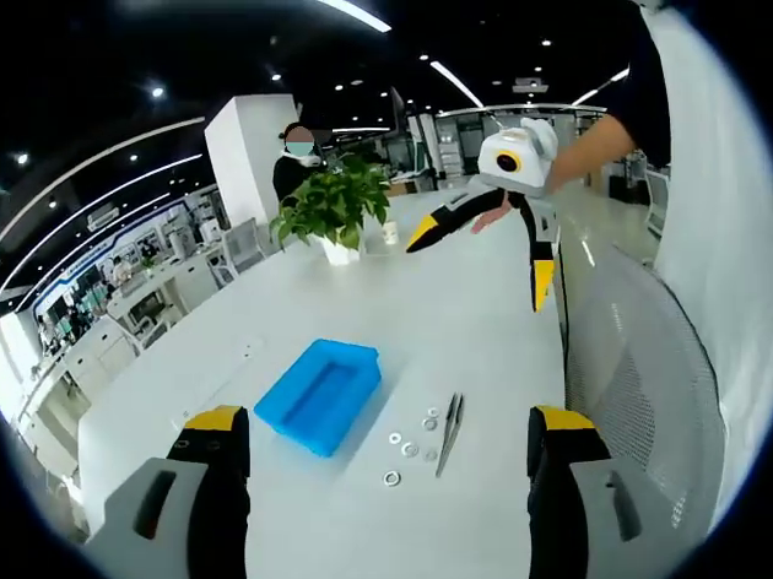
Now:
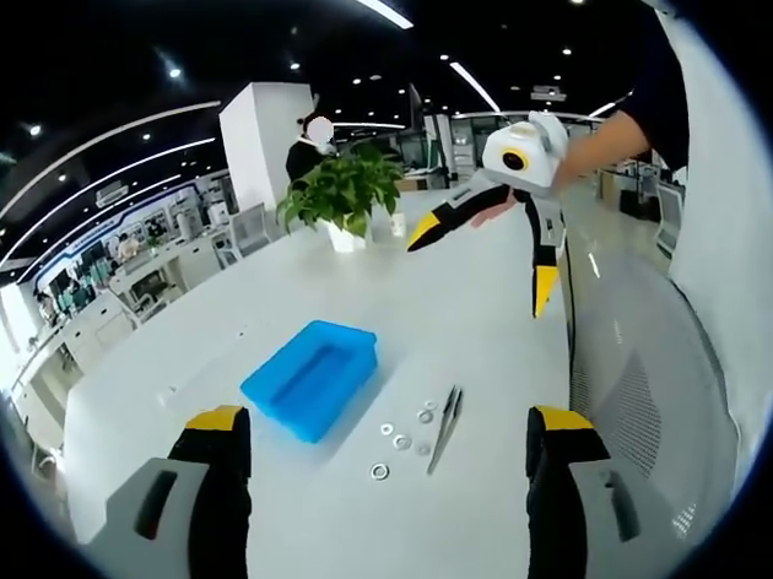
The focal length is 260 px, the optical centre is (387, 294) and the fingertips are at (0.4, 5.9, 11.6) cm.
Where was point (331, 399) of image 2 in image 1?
[341, 414]
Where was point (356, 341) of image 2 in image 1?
[359, 357]
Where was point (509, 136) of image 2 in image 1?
[502, 139]
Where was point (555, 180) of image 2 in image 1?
[547, 180]
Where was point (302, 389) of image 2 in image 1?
[312, 406]
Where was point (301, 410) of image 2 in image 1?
[313, 426]
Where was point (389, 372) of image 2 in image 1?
[393, 383]
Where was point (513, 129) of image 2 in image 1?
[505, 133]
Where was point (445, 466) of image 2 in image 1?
[451, 471]
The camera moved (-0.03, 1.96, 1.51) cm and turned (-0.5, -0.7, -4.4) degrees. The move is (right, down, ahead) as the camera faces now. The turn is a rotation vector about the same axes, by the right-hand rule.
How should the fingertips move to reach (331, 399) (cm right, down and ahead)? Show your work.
In image 1: (341, 414)
Lens distortion: small
With the camera's turn undone = (341, 414) rotated by (0.5, 0.7, 4.4) degrees = (336, 407)
Parallax in y = 407 - 399 = 8 px, too small to triangulate
Depth by eye ≈ 27.8 cm
Right of the camera ≈ -6.4 cm
Down from the camera ≈ 12.1 cm
Offset = (right, down, depth) - fingertips = (-6.4, 12.1, 27.8) - (0.4, 5.9, 11.6) = (-6.8, 6.2, 16.2) cm
Between the fingers? no
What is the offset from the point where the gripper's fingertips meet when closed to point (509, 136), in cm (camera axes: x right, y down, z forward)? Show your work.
In image 1: (502, 139)
Lens distortion: too large to triangulate
Depth by eye ≈ 18.9 cm
Right of the camera ≈ 11.4 cm
Down from the camera ≈ -14.6 cm
Offset = (right, down, depth) - fingertips = (11.4, -14.6, 18.9) - (0.4, 5.9, 11.6) = (11.0, -20.5, 7.3) cm
Between the fingers? no
